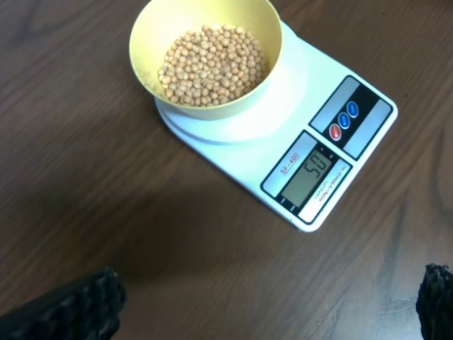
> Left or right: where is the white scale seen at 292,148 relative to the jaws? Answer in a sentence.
To reach the white scale seen at 292,148, the hand has to go right.
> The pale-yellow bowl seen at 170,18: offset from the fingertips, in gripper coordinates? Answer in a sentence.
The fingertips will meet the pale-yellow bowl seen at 170,18 after a gripper-frame move of 3.5 inches to the left, 3.0 inches up and 9.1 inches forward.
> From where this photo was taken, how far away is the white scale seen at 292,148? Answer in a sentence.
From where the picture was taken, the white scale seen at 292,148 is about 11.1 inches away.
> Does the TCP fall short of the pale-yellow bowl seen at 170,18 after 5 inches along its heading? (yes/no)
Yes.
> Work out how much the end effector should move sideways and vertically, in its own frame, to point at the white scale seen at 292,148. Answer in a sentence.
The in-plane displacement from the gripper axis to the white scale seen at 292,148 amounts to 0.7 inches to the right and 1.2 inches down.
